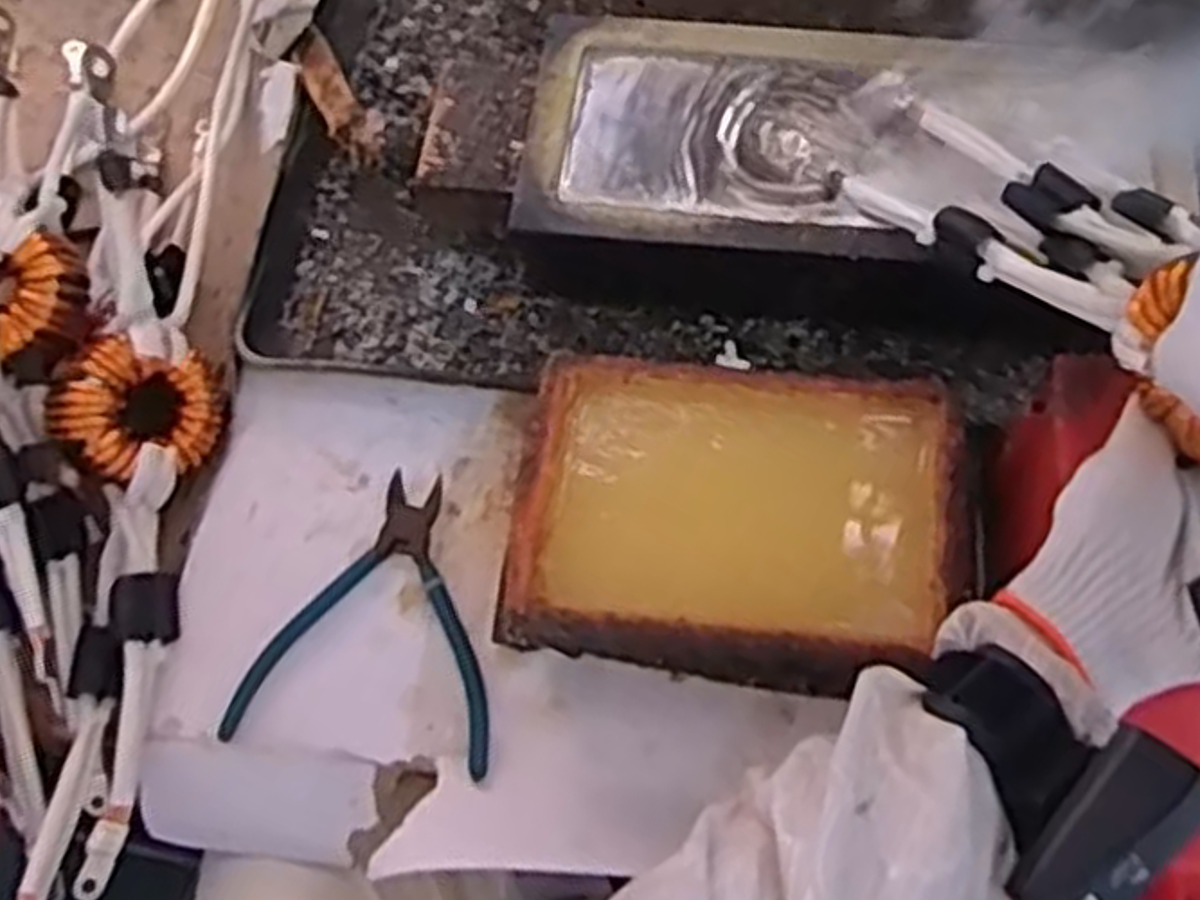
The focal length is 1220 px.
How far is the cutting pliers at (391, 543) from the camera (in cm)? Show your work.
Edges: (440, 482), (220, 740)
Actual size across the line of sight ≈ 16.5 cm
Apparent size = √((440 − 220)² + (740 − 482)²) = 339 px
Depth = focal length × actual size ÷ apparent size = 1220 × 16.5 ÷ 339 = 59.4 cm
